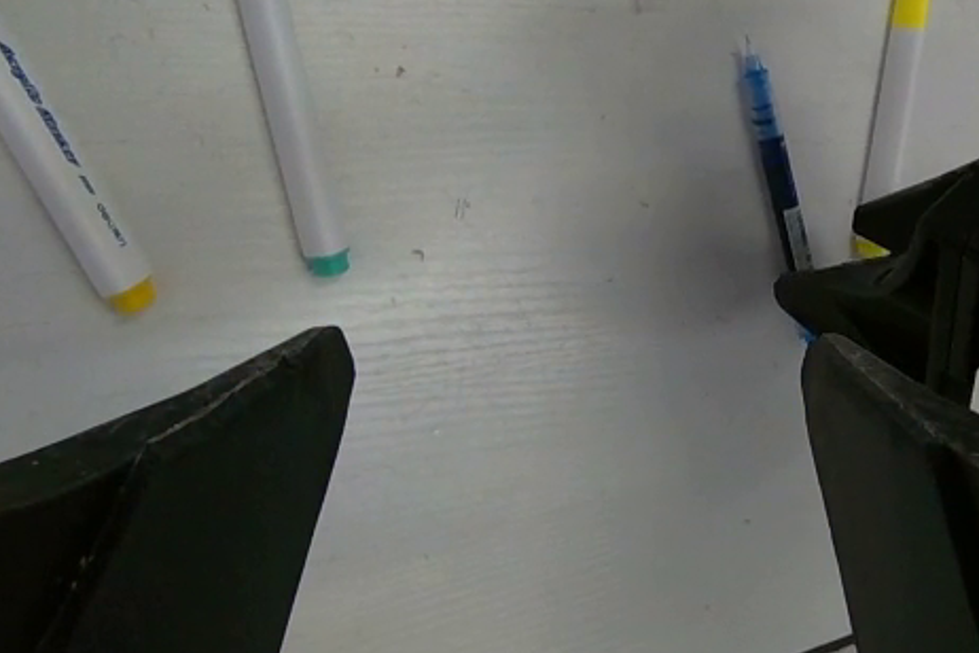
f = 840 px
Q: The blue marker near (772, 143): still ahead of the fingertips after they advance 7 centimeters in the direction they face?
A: Yes
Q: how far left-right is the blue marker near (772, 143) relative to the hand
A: 6.7 centimeters right
